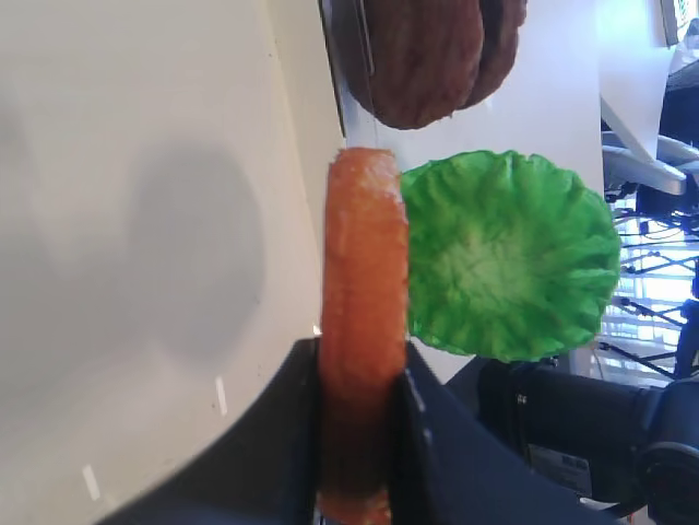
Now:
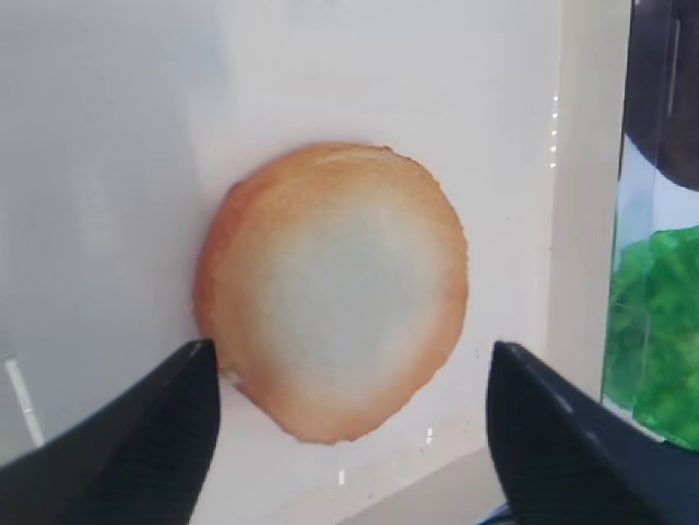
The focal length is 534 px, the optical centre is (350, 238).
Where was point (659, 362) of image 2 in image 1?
[425, 284]
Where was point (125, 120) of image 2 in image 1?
out of view
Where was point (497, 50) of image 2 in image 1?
[204, 27]
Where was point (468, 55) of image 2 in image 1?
[174, 32]
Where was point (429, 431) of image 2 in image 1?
[223, 382]
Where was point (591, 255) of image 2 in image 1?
hidden
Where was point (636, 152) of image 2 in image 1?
[358, 107]
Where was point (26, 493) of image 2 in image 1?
on the gripper
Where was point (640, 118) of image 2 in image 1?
[353, 77]
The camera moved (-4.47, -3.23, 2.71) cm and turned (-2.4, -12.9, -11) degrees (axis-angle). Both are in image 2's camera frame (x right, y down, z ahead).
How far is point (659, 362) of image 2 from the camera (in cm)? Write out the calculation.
Match in image 1: (425, 284)
Lens distortion: small
With the camera's turn undone = (425, 284) rotated by (2.4, 12.9, 11) degrees = (544, 290)
Parallax in x = 544 - 659 = -115 px
Pixels from centre = 544 - 350 = 194 px
Depth = (focal length * move right - pixels from centre * move ahead) / parallax = (534 * (-4.47) - 194 * 2.71) / (-115) = (-2386.98 - 525.74) / (-115) = -2912.72 / (-115) = 25.3 cm
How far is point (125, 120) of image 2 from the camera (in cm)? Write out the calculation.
Match in image 1: out of view, so can't triangulate
Depth ~ 13.4 cm
